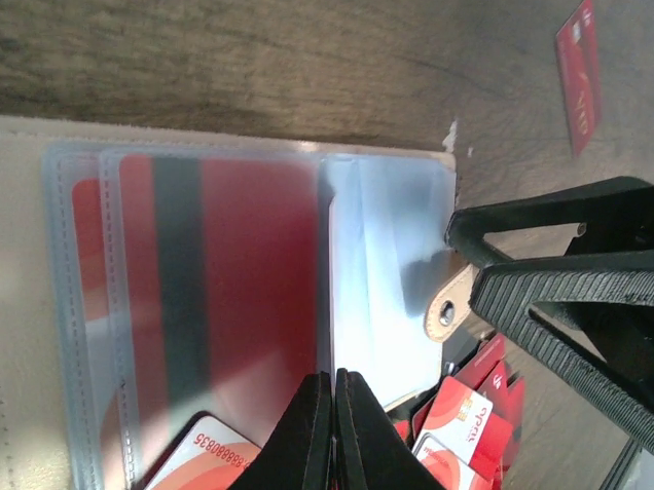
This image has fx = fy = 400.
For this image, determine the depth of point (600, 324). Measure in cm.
16.1

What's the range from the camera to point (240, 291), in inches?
4.3

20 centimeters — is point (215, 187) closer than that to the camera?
Yes

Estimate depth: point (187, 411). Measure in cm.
10.2

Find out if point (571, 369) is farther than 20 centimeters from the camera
No

